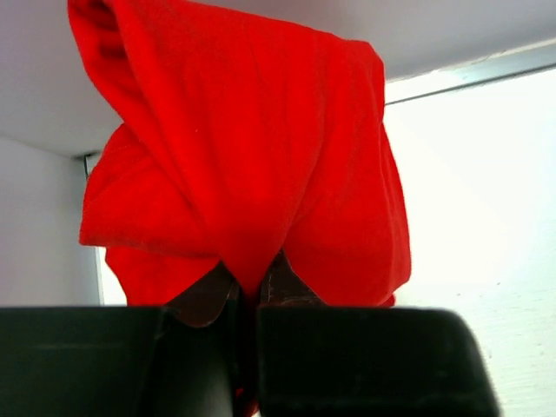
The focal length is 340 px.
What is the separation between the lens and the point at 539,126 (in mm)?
329

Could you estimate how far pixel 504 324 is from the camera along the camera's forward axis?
315 millimetres

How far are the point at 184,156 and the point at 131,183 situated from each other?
2.8 cm

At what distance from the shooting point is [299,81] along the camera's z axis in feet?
0.515

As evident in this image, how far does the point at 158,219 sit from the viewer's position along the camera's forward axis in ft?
0.456

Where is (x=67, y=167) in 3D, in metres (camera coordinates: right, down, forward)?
(-0.262, -0.057, 0.433)

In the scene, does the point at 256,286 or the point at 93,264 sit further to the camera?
the point at 93,264

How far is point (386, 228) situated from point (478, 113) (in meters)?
0.247

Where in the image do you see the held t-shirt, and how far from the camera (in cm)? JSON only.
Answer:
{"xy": [251, 147], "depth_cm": 14.3}

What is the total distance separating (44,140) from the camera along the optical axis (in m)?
0.381

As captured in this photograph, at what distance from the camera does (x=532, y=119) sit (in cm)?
33.1

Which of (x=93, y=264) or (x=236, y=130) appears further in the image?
(x=93, y=264)

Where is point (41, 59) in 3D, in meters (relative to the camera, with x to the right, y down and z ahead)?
(-0.172, -0.114, 0.252)

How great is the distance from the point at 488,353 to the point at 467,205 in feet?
0.458

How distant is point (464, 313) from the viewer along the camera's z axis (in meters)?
0.323

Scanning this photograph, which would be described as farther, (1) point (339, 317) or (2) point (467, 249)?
(2) point (467, 249)

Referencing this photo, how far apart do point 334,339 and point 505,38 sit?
0.405 m

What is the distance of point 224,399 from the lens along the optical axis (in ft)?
0.247
